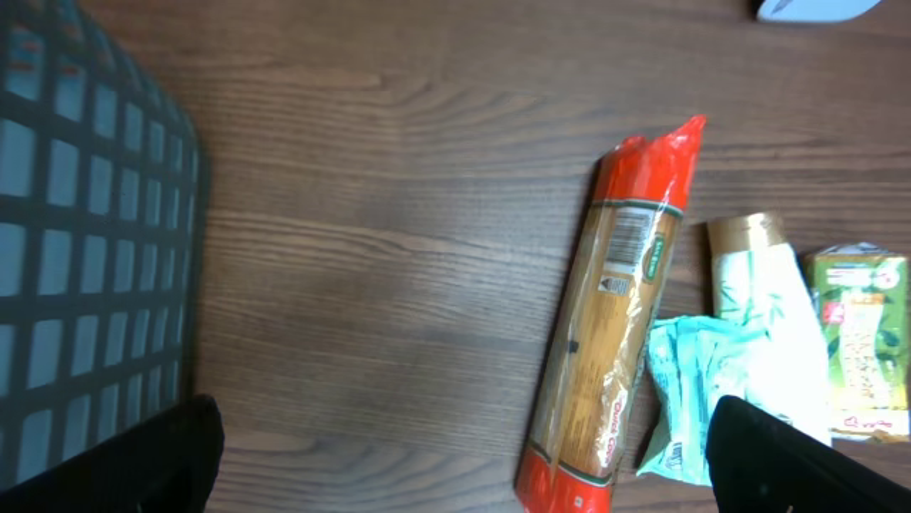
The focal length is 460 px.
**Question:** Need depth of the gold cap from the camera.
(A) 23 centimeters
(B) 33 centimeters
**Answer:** (B) 33 centimeters

